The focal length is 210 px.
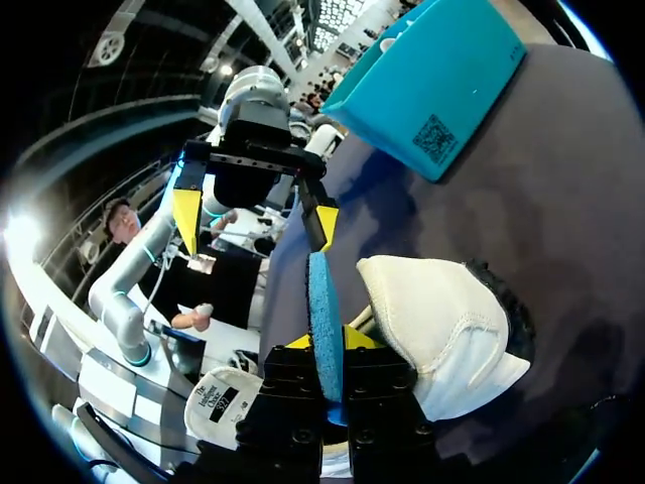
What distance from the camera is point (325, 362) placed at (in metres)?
0.069

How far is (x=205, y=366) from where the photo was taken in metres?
1.980

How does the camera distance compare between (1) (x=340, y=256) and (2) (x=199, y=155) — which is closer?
(2) (x=199, y=155)

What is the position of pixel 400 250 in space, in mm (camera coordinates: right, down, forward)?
(76, 3, 244)

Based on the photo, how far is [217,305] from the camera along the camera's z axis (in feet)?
2.629

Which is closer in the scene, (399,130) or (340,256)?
(399,130)

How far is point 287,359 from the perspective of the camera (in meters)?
0.076

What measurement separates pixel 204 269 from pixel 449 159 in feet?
3.081

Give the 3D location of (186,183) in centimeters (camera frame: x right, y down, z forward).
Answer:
(-11.0, -4.8, 12.2)

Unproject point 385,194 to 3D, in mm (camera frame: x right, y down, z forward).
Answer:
(77, -85, 321)

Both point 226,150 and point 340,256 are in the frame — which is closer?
point 226,150

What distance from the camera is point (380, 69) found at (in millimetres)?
143

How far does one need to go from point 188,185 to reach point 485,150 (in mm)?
280

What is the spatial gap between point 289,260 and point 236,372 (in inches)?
21.59

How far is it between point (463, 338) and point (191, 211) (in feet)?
0.525

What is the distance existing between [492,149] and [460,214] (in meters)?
0.086

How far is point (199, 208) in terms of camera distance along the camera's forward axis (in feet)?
0.386

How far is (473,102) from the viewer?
16.3 centimetres

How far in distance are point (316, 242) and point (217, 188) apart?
0.390 feet

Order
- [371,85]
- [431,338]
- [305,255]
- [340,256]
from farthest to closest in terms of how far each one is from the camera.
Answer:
[305,255]
[340,256]
[371,85]
[431,338]

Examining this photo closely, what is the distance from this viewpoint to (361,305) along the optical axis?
0.873 feet

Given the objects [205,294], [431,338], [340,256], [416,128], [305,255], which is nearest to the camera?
[431,338]

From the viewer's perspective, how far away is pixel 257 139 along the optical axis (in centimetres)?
16.5
